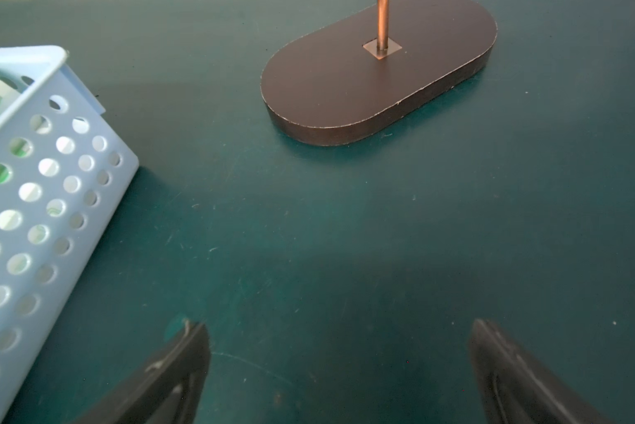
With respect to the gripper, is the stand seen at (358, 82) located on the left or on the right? Right.
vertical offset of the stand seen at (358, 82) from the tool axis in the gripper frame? Up 0.054 meters.
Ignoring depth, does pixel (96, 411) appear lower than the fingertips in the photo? Yes.
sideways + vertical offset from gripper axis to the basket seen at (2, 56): Left 0.202 meters, up 0.076 meters.
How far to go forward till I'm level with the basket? About 0.115 meters.
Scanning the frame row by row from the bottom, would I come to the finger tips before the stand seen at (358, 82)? Yes.
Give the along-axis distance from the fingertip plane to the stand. About 0.182 meters.
